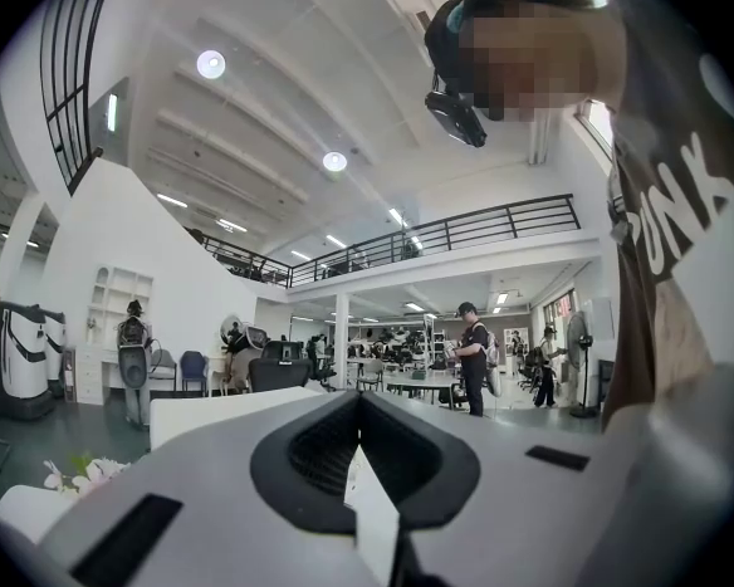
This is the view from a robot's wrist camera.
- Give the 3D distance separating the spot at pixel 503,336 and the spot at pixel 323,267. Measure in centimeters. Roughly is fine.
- 635 cm.
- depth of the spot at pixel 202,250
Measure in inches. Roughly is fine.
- 110 in.
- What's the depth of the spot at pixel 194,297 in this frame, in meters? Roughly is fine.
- 2.57 m.
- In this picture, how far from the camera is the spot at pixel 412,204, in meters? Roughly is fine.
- 5.67 m.
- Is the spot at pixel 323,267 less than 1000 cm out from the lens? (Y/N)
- Y.
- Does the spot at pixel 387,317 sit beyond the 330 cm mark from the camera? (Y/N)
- Y.
